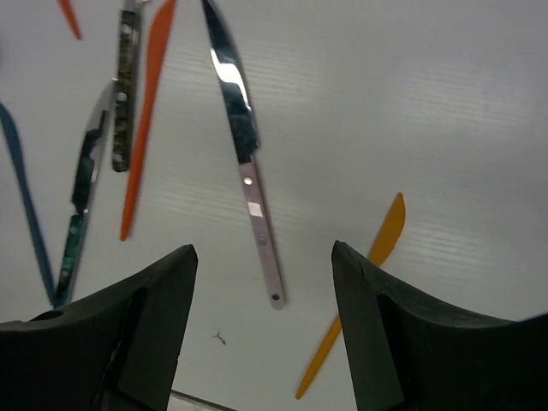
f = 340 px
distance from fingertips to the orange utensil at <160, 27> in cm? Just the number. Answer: 18.0
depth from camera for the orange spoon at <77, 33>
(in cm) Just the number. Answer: 24.4
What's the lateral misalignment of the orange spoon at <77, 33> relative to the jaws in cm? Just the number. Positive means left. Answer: 13.8
